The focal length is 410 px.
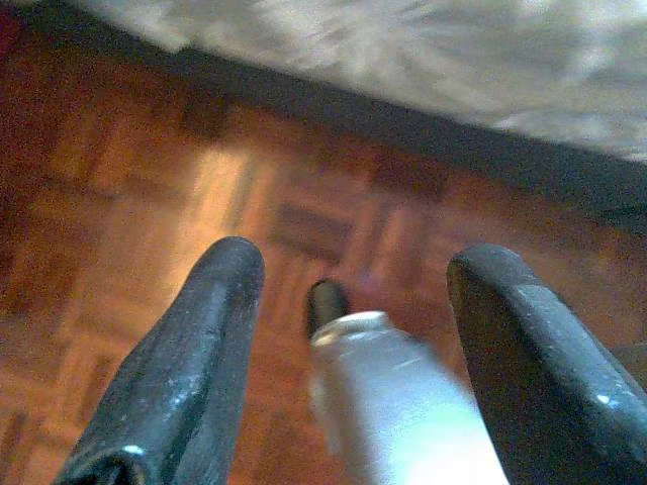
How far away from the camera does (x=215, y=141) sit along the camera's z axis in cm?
69.0

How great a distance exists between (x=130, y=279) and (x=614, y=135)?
69.7 centimetres

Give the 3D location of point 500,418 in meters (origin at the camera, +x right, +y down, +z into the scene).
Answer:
(0.034, 0.033, 0.076)

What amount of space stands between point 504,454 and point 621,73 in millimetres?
357

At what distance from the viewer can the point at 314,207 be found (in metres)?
0.682

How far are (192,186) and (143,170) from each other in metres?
0.092

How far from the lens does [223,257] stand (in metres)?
0.089

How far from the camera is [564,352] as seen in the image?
61 millimetres

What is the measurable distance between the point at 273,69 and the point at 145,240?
1.263 ft

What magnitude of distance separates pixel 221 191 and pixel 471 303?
637 millimetres

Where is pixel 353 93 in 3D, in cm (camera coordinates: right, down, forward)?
(3.6, -17.1, 47.0)

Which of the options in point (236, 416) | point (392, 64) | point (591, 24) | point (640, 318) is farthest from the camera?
point (640, 318)

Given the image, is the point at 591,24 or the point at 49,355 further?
the point at 49,355

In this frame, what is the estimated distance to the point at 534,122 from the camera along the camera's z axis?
0.406 m

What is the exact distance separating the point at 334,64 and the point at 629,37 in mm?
245

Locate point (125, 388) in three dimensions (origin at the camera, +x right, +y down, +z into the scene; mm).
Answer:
(-27, 20, 57)

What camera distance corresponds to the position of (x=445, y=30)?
1.066 ft

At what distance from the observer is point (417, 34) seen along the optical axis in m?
0.340

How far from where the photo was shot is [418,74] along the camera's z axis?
390 millimetres

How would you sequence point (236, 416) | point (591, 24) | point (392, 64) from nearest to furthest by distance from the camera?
1. point (236, 416)
2. point (591, 24)
3. point (392, 64)

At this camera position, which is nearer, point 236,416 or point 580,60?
point 236,416

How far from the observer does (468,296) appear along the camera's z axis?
0.093 meters
